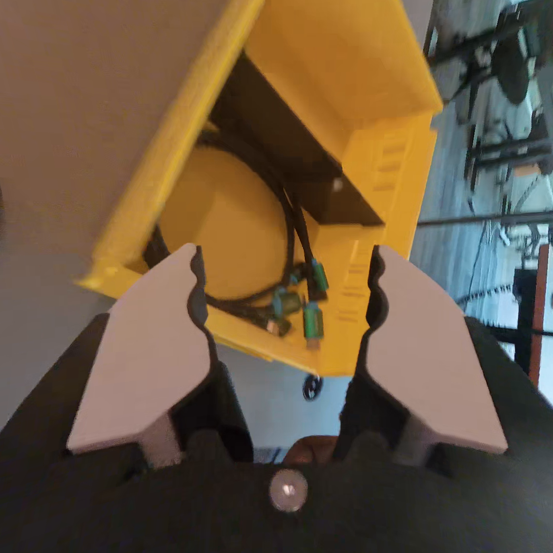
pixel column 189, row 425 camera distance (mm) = 71
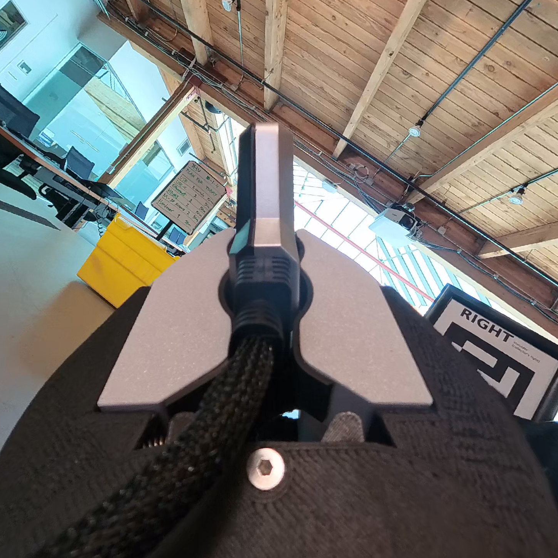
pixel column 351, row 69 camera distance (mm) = 3258
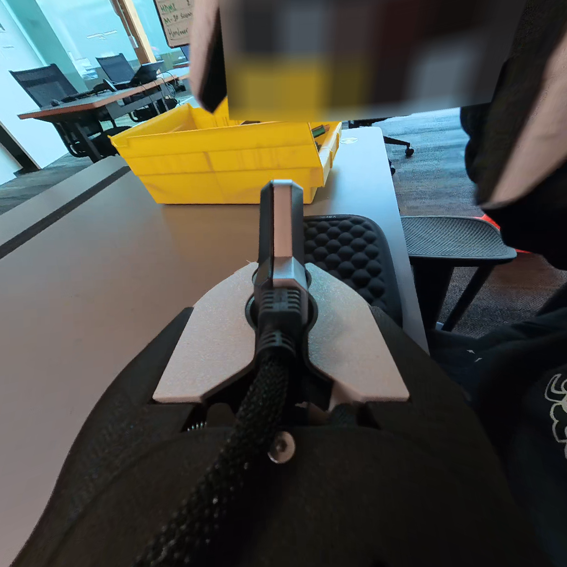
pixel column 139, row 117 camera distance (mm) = 3101
